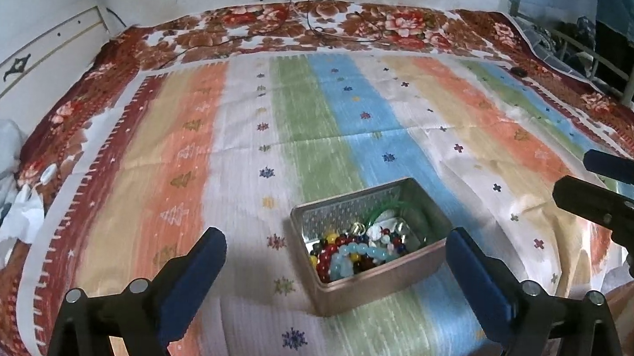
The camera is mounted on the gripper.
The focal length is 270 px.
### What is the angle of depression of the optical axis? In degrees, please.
45°

